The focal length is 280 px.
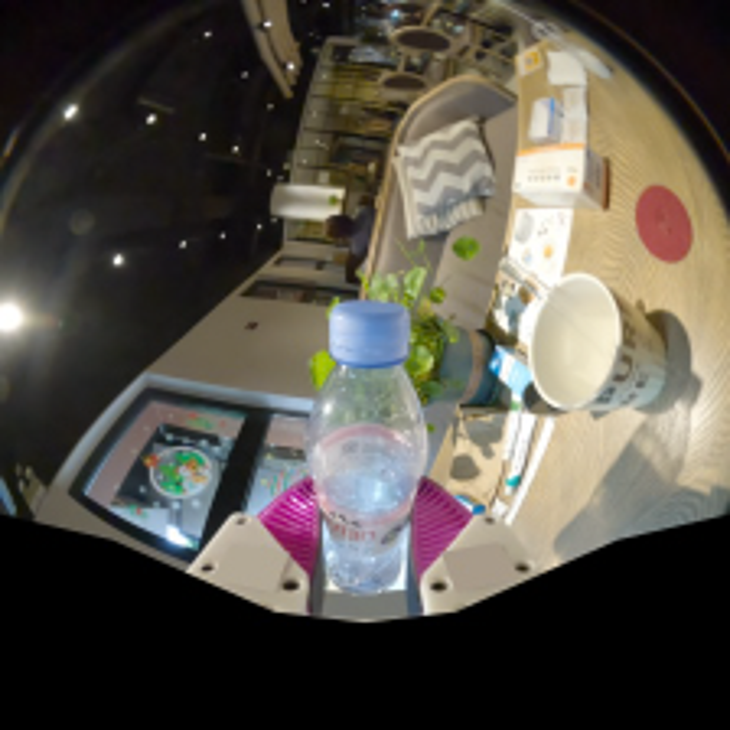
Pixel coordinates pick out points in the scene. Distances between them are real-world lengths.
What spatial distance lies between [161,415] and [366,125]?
6025 mm

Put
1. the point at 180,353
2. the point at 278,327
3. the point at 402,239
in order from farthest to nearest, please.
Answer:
the point at 278,327, the point at 180,353, the point at 402,239

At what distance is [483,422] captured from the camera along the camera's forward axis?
1.369 feet

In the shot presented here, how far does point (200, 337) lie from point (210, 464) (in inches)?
57.87

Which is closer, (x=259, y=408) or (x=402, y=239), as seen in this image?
(x=402, y=239)

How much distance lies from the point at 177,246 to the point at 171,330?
3.231 feet

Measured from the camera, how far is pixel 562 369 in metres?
0.180

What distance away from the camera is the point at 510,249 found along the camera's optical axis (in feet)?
1.365

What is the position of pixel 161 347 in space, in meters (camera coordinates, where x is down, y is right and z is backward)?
(-0.146, -1.833, -2.048)

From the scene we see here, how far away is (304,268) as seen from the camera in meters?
5.108

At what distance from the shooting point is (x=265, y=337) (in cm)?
253.2

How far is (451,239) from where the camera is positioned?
1.161 metres

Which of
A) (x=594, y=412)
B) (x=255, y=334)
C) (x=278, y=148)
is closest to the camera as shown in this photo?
(x=594, y=412)

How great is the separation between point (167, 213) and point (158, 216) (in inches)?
6.55

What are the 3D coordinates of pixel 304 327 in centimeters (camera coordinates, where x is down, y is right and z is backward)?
(-36.8, -63.7, -286.1)

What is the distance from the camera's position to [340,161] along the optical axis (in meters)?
4.695

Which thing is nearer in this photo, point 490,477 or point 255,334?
point 490,477

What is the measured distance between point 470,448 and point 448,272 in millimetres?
960

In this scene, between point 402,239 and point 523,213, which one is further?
point 402,239

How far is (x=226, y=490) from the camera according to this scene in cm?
119.7

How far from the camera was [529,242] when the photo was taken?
14.13 inches

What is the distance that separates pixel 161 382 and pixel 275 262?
4.223 meters

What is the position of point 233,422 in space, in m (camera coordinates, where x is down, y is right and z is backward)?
(0.367, -0.838, -1.620)
